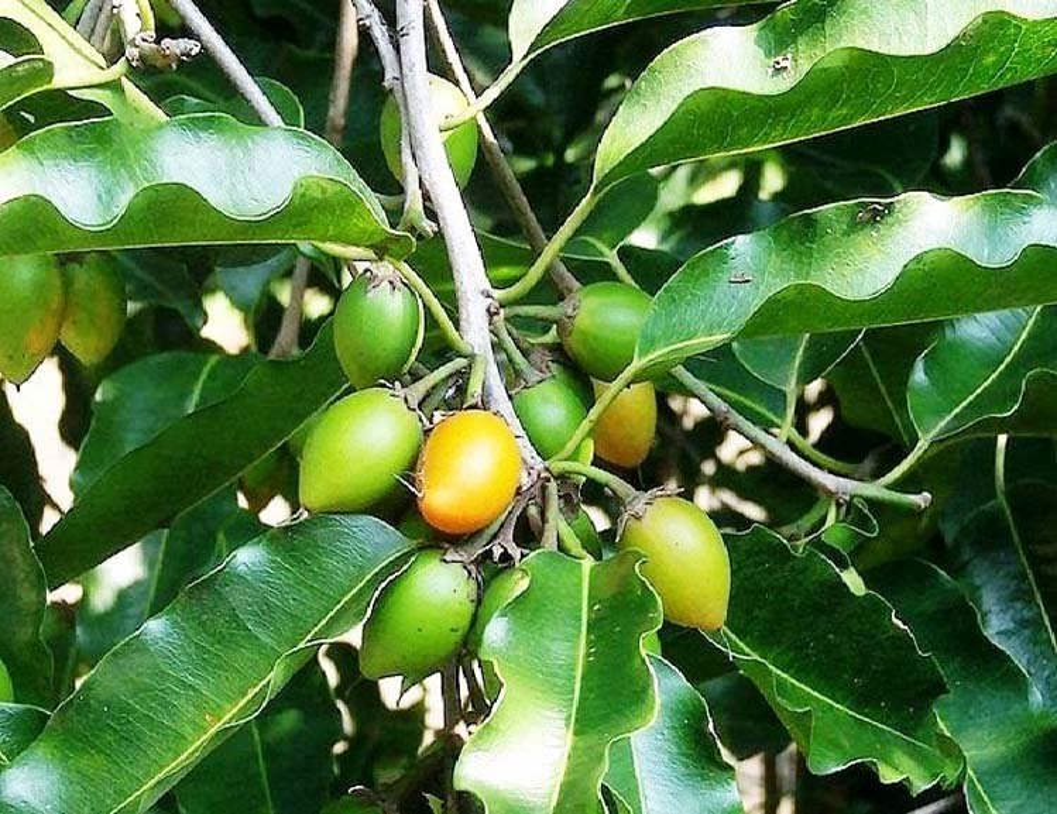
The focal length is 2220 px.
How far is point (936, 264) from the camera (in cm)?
42.1
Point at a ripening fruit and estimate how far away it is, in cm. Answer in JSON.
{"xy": [419, 620], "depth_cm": 41.2}
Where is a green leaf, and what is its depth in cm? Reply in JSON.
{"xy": [192, 453], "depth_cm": 50.4}
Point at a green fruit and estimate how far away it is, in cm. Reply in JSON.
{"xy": [683, 562], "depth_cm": 42.9}
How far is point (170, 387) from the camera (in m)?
0.578
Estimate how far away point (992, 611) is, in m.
0.556
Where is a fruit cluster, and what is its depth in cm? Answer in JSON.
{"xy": [493, 467], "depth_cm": 40.4}
